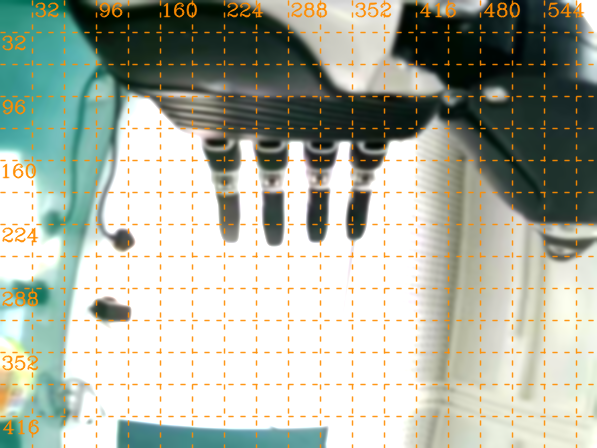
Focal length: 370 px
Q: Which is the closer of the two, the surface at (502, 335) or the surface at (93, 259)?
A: The surface at (93, 259).
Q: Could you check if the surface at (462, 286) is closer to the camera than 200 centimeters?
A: Yep.
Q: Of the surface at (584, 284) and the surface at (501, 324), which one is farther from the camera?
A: The surface at (501, 324).
